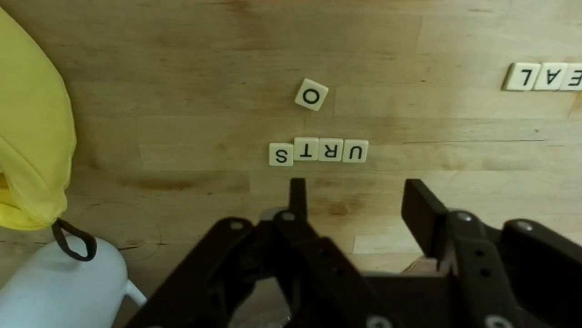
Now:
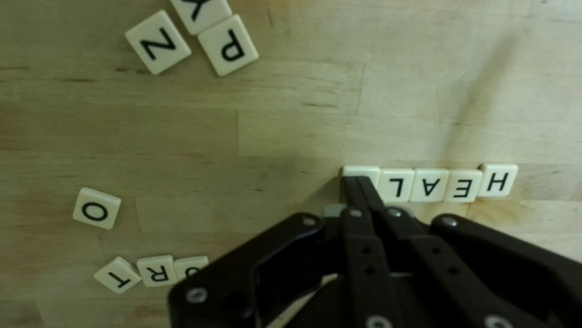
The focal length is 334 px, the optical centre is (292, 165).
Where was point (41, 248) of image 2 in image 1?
[263, 128]
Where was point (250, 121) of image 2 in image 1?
[429, 25]
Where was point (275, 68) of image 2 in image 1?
out of view
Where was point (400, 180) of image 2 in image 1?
[529, 71]
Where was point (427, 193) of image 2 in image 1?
[549, 82]
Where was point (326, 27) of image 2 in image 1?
out of view
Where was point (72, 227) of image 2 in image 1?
[288, 110]
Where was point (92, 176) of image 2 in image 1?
[311, 70]
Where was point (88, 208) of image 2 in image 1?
[307, 94]
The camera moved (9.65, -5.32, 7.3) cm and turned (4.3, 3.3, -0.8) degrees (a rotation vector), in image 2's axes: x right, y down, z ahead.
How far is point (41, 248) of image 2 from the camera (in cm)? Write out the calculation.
Same point in image 1: (263, 128)
Lens distortion: small
Without the rotation = (263, 128) rotated by (-4.3, -3.3, 0.8) degrees = (244, 153)
Shift in x = 244 - 41 = 203 px
Pixels from centre = 244 - 292 = -48 px
Depth = (focal length × move right - pixels from centre × move ahead) / shift = (334 × 9.65 - (-48) × 7.3) / 203 = (3223.1 - (-350.4)) / 203 = 3573.5 / 203 = 17.6 cm
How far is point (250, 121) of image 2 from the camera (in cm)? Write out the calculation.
Same point in image 1: (429, 25)
Lens distortion: small
Without the rotation = (429, 25) rotated by (-4.3, -3.3, 0.8) degrees = (405, 58)
Shift in x = 405 - 250 = 155 px
Pixels from centre = 405 - 292 = 113 px
Depth = (focal length × move right - pixels from centre × move ahead) / shift = (334 × 9.65 - 113 × 7.3) / 155 = (3223.1 - 824.9) / 155 = 2398.2 / 155 = 15.5 cm
